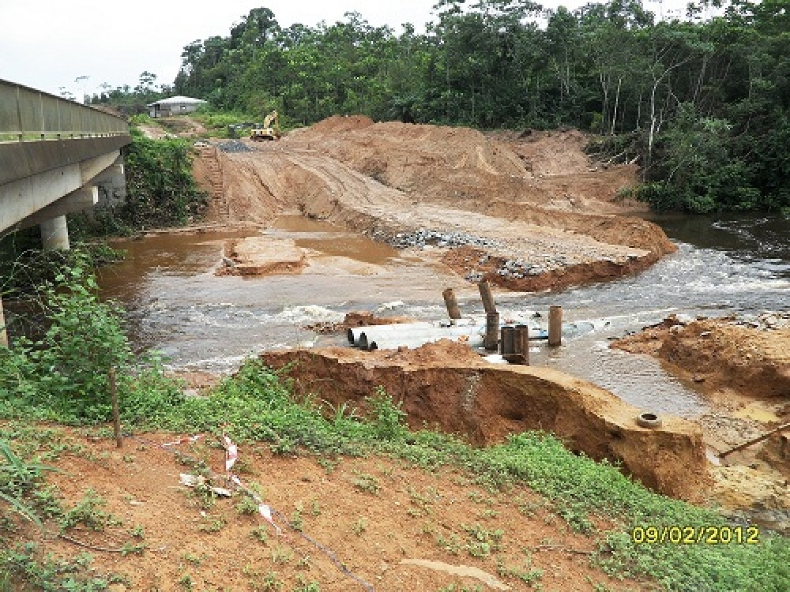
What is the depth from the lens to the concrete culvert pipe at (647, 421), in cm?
875.0
